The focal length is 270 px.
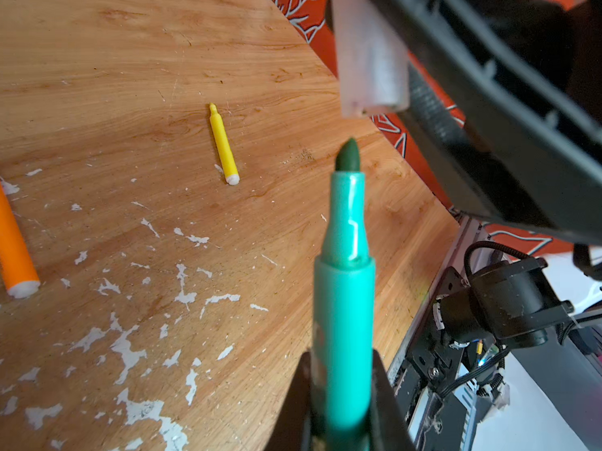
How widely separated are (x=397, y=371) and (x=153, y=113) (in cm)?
41.1

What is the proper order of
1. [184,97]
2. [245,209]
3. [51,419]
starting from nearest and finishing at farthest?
[51,419] < [245,209] < [184,97]

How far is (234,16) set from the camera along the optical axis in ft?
1.704

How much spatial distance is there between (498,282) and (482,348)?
0.521 feet

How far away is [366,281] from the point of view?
0.061m

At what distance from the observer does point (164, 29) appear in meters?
0.415

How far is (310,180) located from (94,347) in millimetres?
286

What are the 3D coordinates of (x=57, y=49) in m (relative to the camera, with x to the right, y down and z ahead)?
(-0.264, -0.182, 0.325)

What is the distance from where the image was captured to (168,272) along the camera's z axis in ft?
0.879

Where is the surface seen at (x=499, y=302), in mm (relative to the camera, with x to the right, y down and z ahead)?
(222, 80, 284)

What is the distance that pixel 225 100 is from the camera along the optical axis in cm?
40.4

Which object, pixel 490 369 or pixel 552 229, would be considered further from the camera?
pixel 490 369

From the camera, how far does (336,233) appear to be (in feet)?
0.199

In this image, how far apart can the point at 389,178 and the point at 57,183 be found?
0.456 m

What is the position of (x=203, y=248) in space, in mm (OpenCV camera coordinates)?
(-96, 21, 292)

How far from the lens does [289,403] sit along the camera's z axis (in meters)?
0.070

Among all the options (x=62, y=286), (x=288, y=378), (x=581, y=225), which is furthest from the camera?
(x=288, y=378)

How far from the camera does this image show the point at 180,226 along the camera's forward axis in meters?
0.292

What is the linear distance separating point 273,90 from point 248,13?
0.695 feet

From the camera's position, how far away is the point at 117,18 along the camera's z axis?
15.10 inches

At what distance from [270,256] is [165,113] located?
20.8 cm
